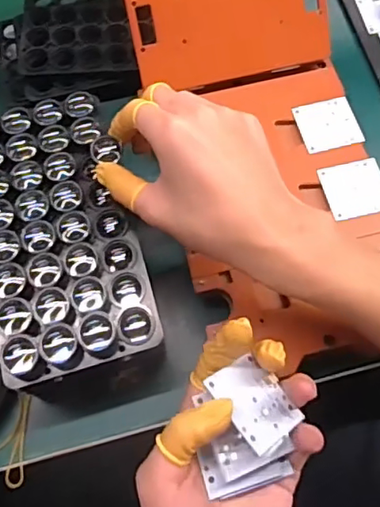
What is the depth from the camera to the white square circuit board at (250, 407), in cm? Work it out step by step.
Edges: (224, 367), (288, 451)
True size across the view: about 5.9 cm
Size in pixels = sqrt((288 - 224)^2 + (451 - 367)^2) = 106 px
Focal length: about 550 px
Distance from the camera = focal length * true size / size in pixels = 550 * 5.9 / 106 = 30.6 cm
